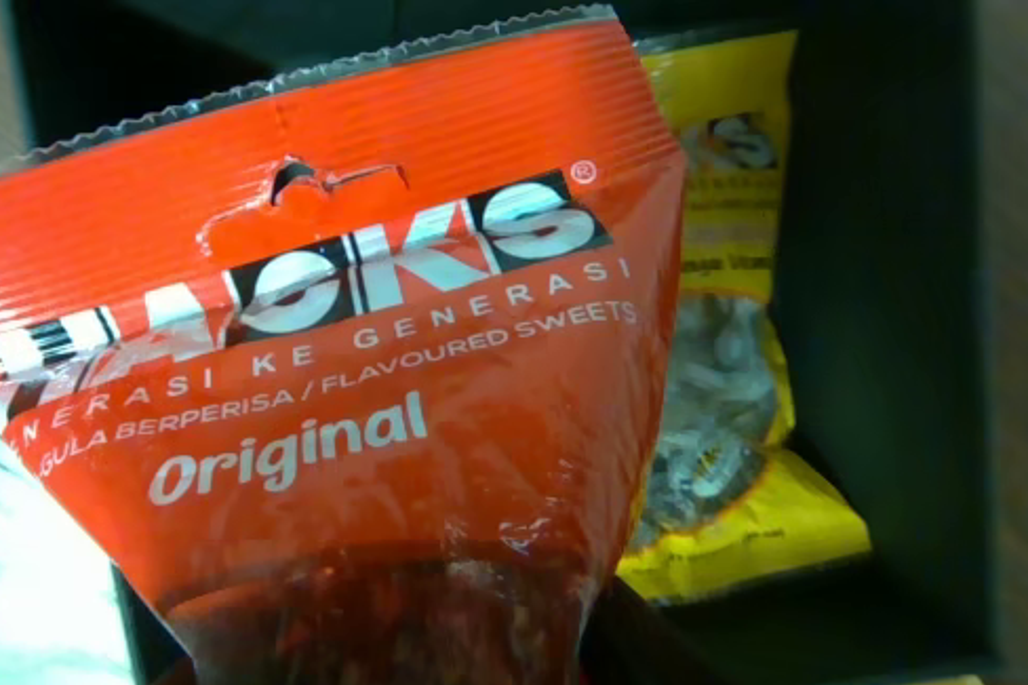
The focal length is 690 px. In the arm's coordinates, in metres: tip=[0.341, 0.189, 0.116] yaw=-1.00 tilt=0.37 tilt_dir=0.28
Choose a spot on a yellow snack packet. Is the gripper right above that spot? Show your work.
Yellow snack packet: pixel (746, 519)
Spot straight below the gripper: (396, 456)
Gap right in the image: about 0.098 m
Gap up in the image: about -0.013 m
Image right, in the arm's axes = (cos(yaw), sin(yaw)) = (cos(-1.00), sin(-1.00)) = (0.540, -0.841)
Image up, in the arm's axes = (-sin(yaw), cos(yaw)) = (0.841, 0.540)
Move = gap right * image right + gap up * image up = 0.098 * (0.540, -0.841) + (-0.013) * (0.841, 0.540) = (0.042, -0.089) m
Target = tip + move = (0.341, 0.189) + (0.042, -0.089) = (0.383, 0.100) m
Length of the move = sqrt(0.042^2 + (-0.089)^2) = 0.098 m
Lined up (within 0.02 m)? 0.098 >= 0.02, so no
